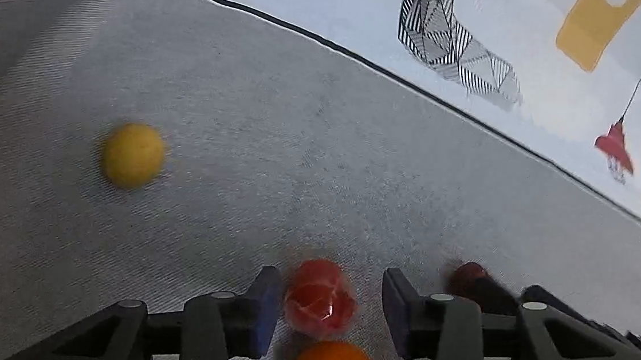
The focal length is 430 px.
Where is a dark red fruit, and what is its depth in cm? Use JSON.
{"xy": [465, 278], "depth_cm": 22.1}
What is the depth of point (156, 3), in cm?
21.3
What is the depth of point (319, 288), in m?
0.17
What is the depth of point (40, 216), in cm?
14.9
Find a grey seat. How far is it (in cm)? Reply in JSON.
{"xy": [261, 135], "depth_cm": 21.2}
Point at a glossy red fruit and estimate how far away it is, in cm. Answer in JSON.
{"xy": [318, 303], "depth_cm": 16.5}
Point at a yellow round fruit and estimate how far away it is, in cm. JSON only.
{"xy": [132, 155], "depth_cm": 16.0}
